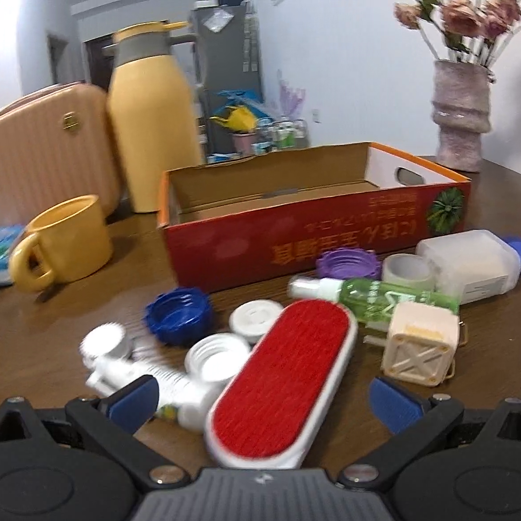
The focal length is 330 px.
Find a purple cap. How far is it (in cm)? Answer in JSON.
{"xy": [349, 261], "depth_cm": 28.8}
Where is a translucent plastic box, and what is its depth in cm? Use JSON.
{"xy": [468, 261], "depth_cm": 23.7}
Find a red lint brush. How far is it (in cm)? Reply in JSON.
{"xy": [284, 379], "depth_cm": 17.5}
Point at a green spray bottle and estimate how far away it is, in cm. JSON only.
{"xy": [373, 295], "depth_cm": 22.5}
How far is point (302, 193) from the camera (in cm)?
49.0
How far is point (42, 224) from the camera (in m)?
0.350
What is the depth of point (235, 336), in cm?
24.8
